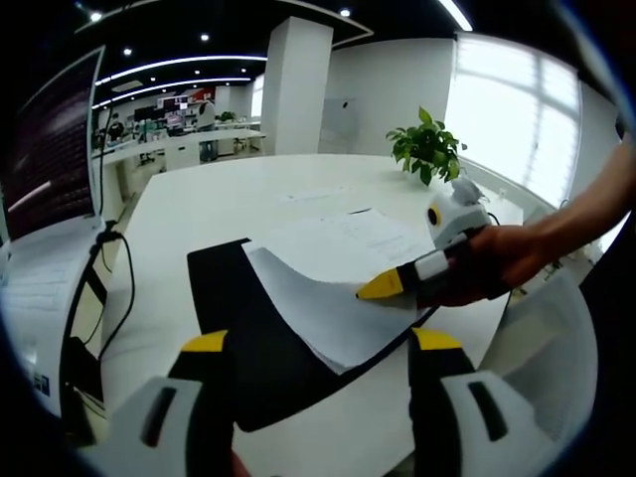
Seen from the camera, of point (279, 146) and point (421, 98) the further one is point (279, 146).
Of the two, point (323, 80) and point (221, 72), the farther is point (221, 72).
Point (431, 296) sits 0.20 m from the camera.
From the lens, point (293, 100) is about 2.42 m away.
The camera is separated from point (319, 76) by 2.36 m.
